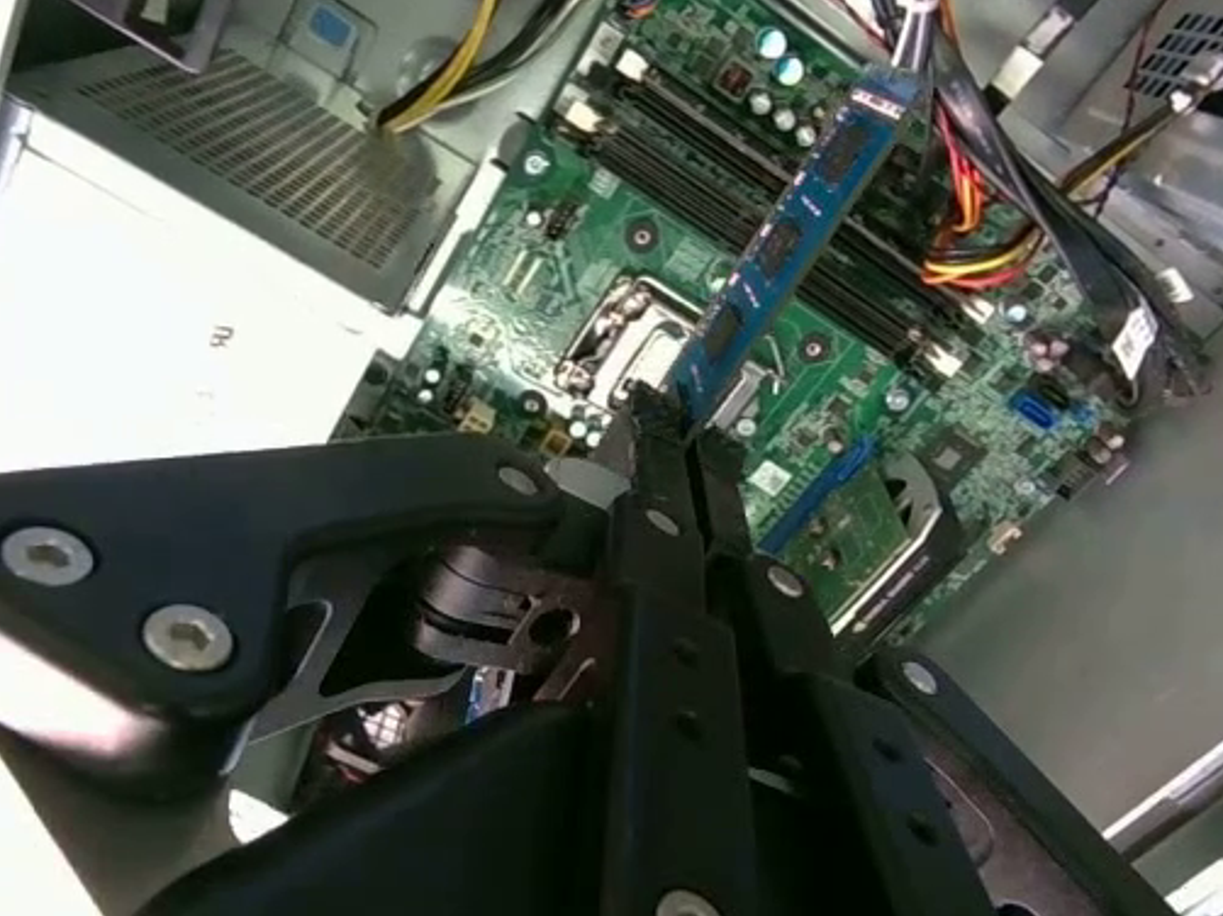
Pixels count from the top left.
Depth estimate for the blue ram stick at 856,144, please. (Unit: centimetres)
approximately 14.9 centimeters
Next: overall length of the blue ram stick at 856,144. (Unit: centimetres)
approximately 6.1 centimeters
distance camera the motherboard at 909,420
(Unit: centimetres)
approximately 36.4 centimeters
